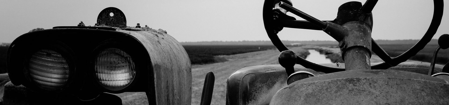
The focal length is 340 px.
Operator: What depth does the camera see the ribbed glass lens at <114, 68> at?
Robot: 795 mm
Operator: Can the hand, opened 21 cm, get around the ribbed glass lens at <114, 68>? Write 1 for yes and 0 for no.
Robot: 1
